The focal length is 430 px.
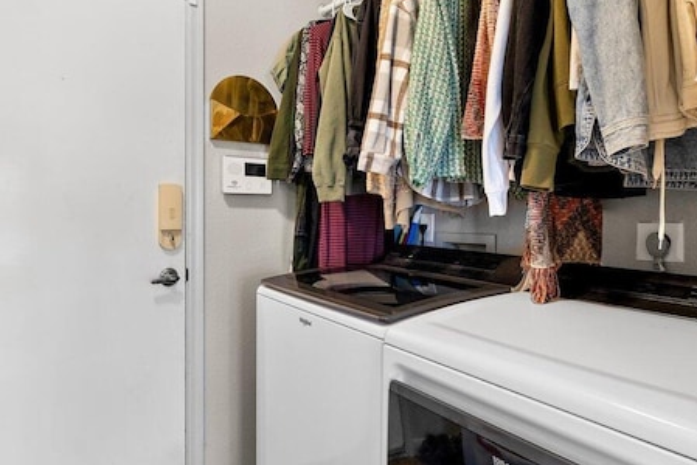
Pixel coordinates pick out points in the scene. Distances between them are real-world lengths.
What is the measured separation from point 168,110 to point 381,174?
0.91m

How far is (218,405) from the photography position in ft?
5.97

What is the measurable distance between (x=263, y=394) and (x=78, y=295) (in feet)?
2.42

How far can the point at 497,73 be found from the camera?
3.40 ft

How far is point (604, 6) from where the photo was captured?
32.3 inches

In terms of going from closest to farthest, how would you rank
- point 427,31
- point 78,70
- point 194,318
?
1. point 427,31
2. point 78,70
3. point 194,318

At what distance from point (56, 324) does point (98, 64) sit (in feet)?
3.04

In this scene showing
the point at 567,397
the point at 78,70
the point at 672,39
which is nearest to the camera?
the point at 567,397

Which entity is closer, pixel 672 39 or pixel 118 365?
pixel 672 39

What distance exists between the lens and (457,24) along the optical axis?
1.25 metres

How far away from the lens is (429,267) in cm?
165

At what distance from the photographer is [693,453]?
1.74 ft

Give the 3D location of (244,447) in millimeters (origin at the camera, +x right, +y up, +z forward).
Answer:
(-460, -942, 1894)

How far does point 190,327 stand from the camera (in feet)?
5.68

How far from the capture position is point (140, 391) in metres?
1.63

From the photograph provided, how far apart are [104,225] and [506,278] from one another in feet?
4.60

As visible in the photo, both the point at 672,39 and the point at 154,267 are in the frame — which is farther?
the point at 154,267

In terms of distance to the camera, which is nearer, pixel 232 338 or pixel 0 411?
pixel 0 411

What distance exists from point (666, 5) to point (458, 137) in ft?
1.71

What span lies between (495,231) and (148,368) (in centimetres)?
143

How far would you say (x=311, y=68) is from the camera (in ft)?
5.43

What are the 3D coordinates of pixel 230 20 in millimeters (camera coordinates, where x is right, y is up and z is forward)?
(-502, 896, 1791)

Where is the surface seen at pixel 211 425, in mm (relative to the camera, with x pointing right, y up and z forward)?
(-576, -809, 1804)
